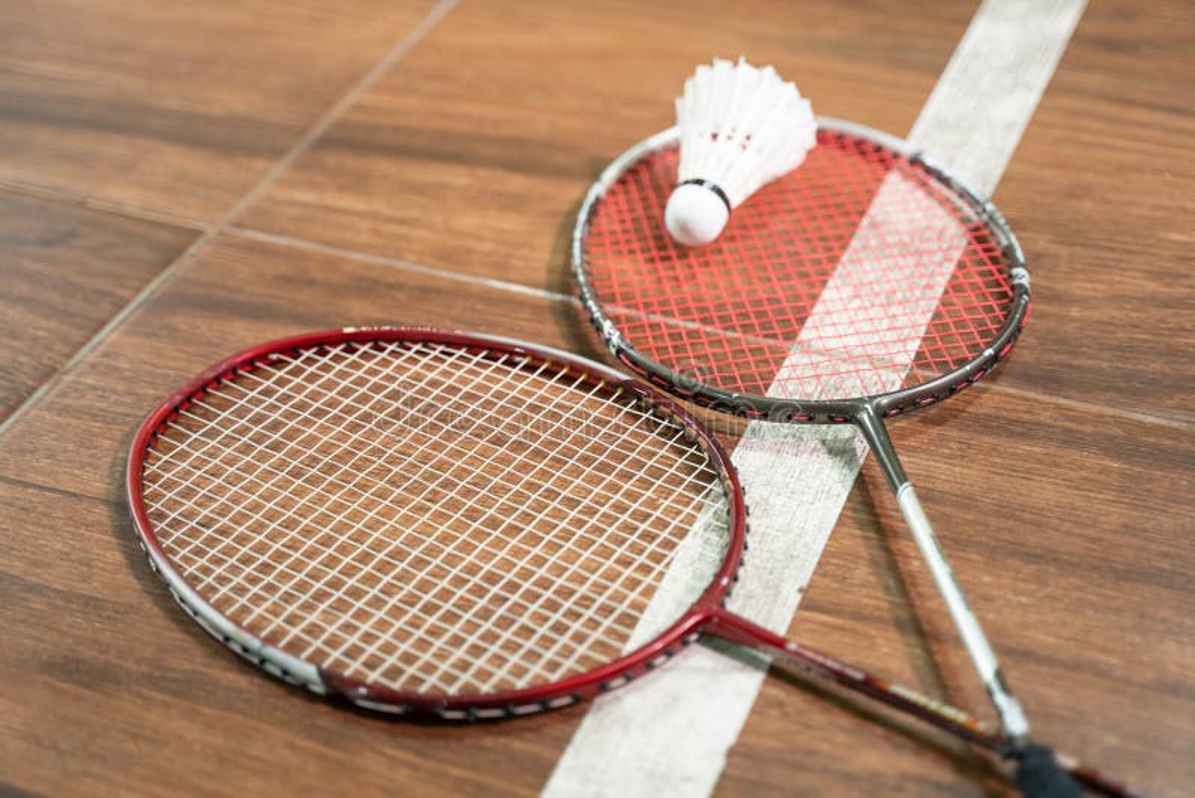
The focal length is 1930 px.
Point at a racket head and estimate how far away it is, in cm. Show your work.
Location: (283, 543)
Endpoints: (130, 484), (740, 547)
Size in the image = sqrt((740 - 130)^2 + (547 - 484)^2) = 613 px
True size ≈ 23.5 cm
Distance from the camera = focal length * true size / size in the image = 1930 * 23.5 / 613 = 74.0 cm
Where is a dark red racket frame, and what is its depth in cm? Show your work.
Location: (417, 700)
Endpoints: (130, 489), (731, 579)
Size in the image = sqrt((731 - 130)^2 + (579 - 489)^2) = 608 px
True size ≈ 21.5 cm
Distance from the camera = focal length * true size / size in the image = 1930 * 21.5 / 608 = 68.2 cm
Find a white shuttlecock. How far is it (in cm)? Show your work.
Location: (734, 144)
Endpoints: (678, 241), (774, 70)
Size in the image = sqrt((774 - 678)^2 + (241 - 70)^2) = 196 px
True size ≈ 8.4 cm
Distance from the camera = focal length * true size / size in the image = 1930 * 8.4 / 196 = 82.7 cm
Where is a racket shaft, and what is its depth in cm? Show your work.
Location: (946, 579)
Endpoints: (865, 411), (1023, 740)
Size in the image = sqrt((1023 - 865)^2 + (740 - 411)^2) = 365 px
True size ≈ 13.0 cm
Distance from the camera = focal length * true size / size in the image = 1930 * 13.0 / 365 = 68.7 cm
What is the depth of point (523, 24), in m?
1.014
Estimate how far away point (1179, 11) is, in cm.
98.7
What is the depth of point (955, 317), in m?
0.806
